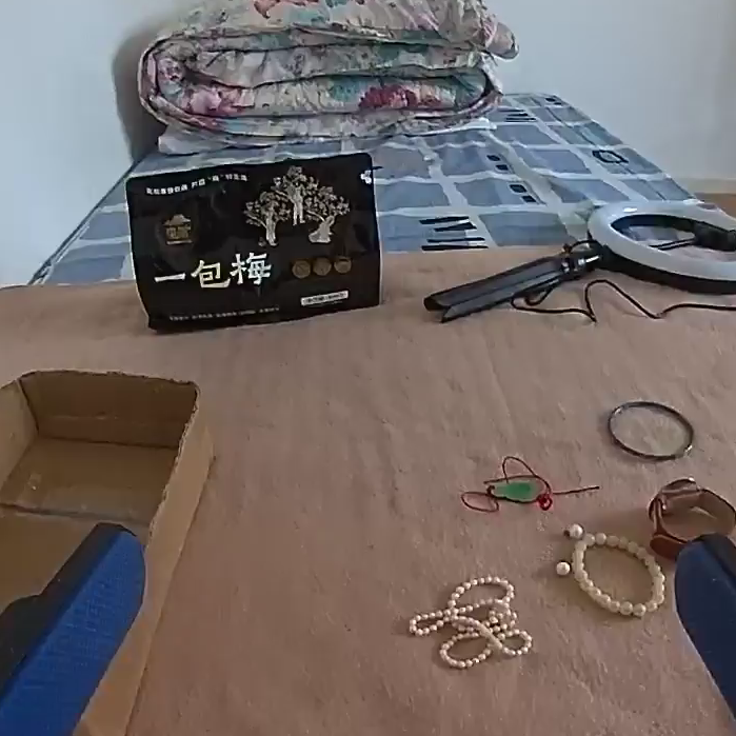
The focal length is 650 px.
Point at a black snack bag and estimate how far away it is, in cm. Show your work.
Position in the image: (275, 238)
Endpoints: (133, 254), (376, 230)
Size in the image = √((376 − 133)² + (254 − 230)²) = 244 px
Physical size ≈ 23.0 cm
Distance = focal length × physical size ÷ size in the image = 650 × 23.0 ÷ 244 = 61.3 cm
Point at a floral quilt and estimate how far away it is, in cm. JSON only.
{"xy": [339, 53], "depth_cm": 113.9}
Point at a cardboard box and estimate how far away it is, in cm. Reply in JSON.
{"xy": [64, 452], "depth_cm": 44.3}
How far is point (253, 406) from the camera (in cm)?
50.9
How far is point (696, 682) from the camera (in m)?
0.291
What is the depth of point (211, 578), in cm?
36.5
